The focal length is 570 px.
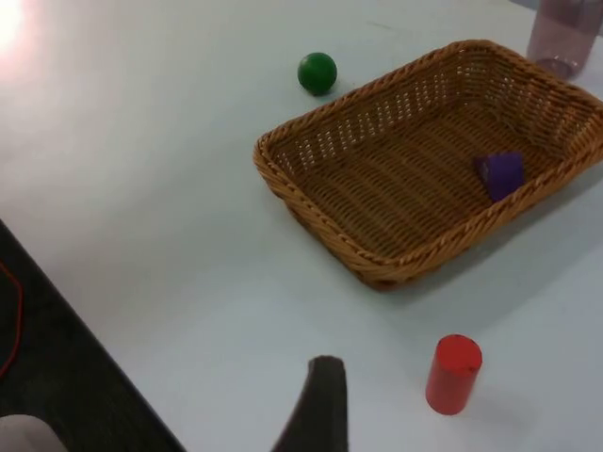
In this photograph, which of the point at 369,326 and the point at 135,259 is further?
the point at 135,259

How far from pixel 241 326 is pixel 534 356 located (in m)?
0.222

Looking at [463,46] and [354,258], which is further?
[463,46]

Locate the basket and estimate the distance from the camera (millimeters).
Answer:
(316, 212), 449 millimeters

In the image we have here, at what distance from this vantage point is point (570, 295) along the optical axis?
0.459 m

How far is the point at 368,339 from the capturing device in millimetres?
442

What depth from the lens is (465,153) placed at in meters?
0.564

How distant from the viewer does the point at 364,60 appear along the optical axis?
27.39 inches

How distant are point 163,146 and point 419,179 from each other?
26.9cm

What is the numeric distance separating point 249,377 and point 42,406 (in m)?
0.982

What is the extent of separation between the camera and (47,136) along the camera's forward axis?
24.82 inches

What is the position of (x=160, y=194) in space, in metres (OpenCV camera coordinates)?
(-0.136, -0.047, 0.562)

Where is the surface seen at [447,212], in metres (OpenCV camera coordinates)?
(0.131, -0.027, 0.513)

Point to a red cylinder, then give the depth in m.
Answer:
(453, 375), 0.363 m

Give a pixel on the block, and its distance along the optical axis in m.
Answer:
(501,172), 0.508 m

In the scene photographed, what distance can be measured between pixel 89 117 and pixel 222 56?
0.591 ft

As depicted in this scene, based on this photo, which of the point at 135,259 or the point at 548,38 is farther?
the point at 548,38

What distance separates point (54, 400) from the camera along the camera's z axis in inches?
48.70

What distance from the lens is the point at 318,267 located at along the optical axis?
49.2 centimetres

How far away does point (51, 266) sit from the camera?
0.510m
